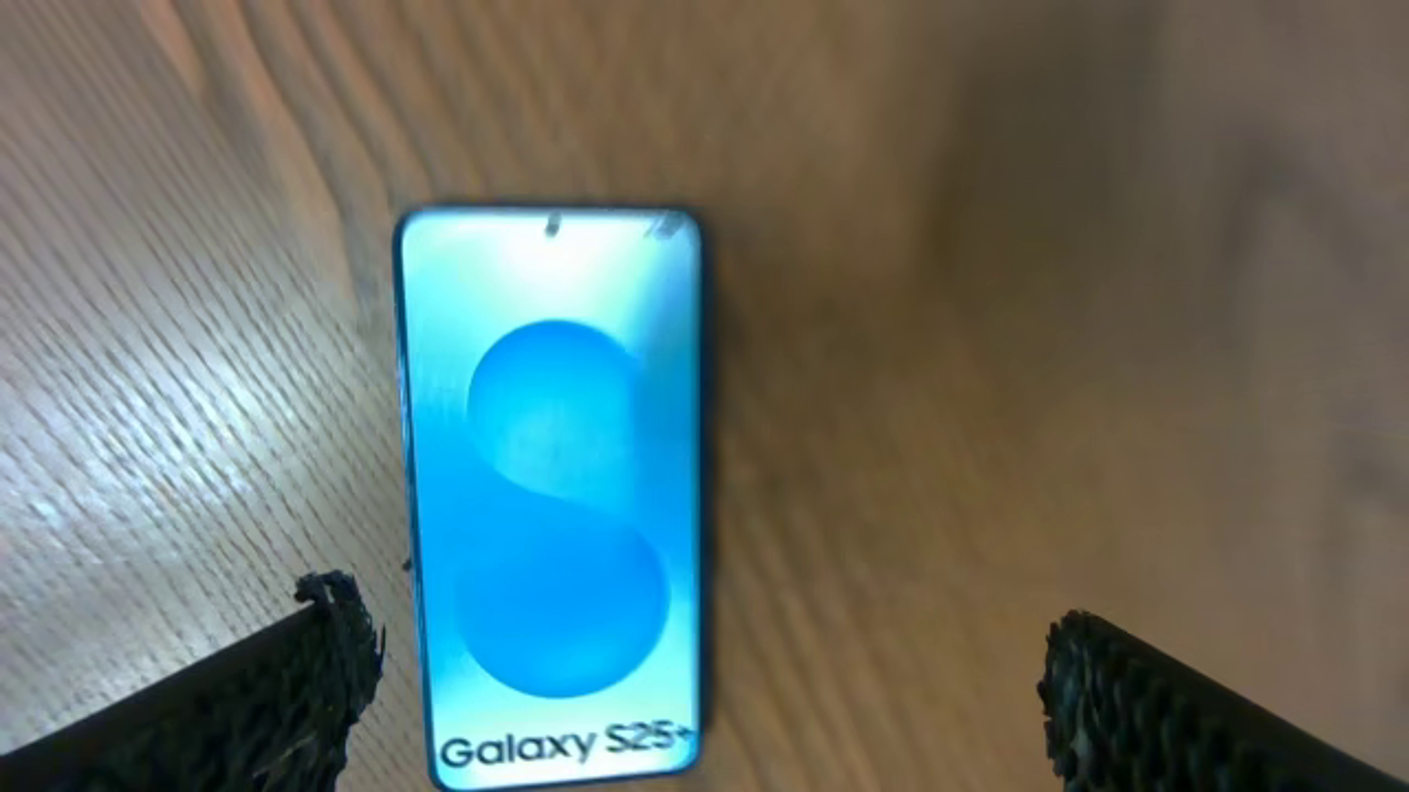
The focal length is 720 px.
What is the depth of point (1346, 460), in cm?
24.2
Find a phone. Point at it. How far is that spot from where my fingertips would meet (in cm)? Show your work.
Where the fingertips would meet: pixel (702, 651), depth: about 9.5 cm
Phone: pixel (551, 293), depth: about 17.5 cm
Forward = object depth - fingertip depth = 17.5 - 9.5 = 8.0 cm
Right of the fingertips: about -3.8 cm
Down from the fingertips: about -5.9 cm
Total distance = sqrt(forward^2 + right^2 + down^2) = sqrt(8.0^2 + (-3.8)^2 + (-5.9)^2) = 10.6 cm
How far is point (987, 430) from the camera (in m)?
0.213
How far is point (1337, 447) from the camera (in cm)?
24.0
